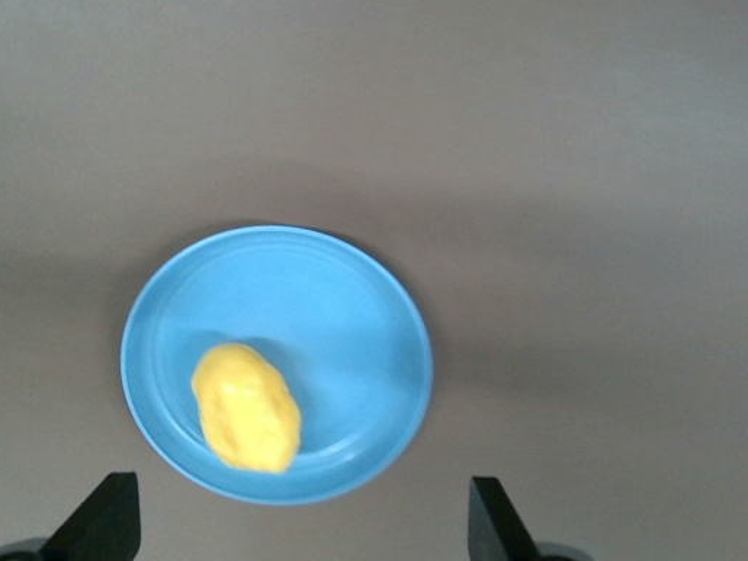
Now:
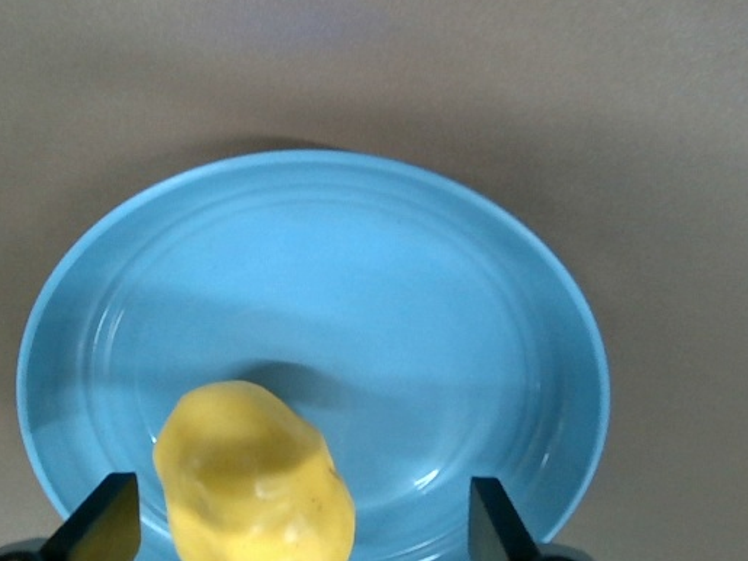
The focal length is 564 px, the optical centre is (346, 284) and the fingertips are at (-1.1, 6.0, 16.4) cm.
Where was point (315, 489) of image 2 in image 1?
[276, 395]
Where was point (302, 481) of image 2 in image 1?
[268, 389]
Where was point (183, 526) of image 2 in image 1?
[208, 417]
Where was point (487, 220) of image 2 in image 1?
[362, 261]
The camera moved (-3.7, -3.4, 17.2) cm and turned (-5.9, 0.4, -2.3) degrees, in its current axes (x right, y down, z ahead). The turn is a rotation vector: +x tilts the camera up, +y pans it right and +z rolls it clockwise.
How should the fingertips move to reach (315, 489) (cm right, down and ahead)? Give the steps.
Match in image 1: (276, 395)
Lens distortion: small
Corrected for the turn = (276, 395) rotated by (5.9, -0.4, 2.3) degrees = (270, 333)
Parallax in y = 333 - 489 = -156 px
Pixels from centre = 333 - 284 = 49 px
Depth = (focal length * move down - pixels from centre * move ahead) / parallax = (564 * (-3.4) - 49 * 17.2) / (-156) = (-1917.6 - 842.8) / (-156) = -2760.4 / (-156) = 17.7 cm
Right of the camera = (x - centre x) * depth / focal length = (315 - 346) * 17.7 / 564 = -1.0 cm
Down from the camera = (y - centre y) * depth / focal length = (489 - 284) * 17.7 / 564 = 6.4 cm
From the fingertips = (right, down, depth) - fingertips = (-1.0, 6.4, 17.7) - (-1.1, 6.0, 16.4) = (0.1, 0.4, 1.3) cm
Between the fingers? maybe
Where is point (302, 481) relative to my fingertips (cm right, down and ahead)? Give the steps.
Match in image 1: (268, 389)
Lens distortion: small
Corrected for the turn = (268, 389) rotated by (5.9, -0.4, 2.3) degrees = (262, 327)
Parallax in y = 327 - 481 = -154 px
Pixels from centre = 327 - 284 = 43 px
Depth = (focal length * move down - pixels from centre * move ahead) / parallax = (564 * (-3.4) - 43 * 17.2) / (-154) = (-1917.6 - 739.6) / (-154) = -2657.2 / (-154) = 17.3 cm
Right of the camera = (x - centre x) * depth / focal length = (302 - 346) * 17.3 / 564 = -1.3 cm
Down from the camera = (y - centre y) * depth / focal length = (481 - 284) * 17.3 / 564 = 6.0 cm
From the fingertips = (right, down, depth) - fingertips = (-1.3, 6.0, 17.3) - (-1.1, 6.0, 16.4) = (-0.2, 0.0, 0.9) cm
Between the fingers? maybe
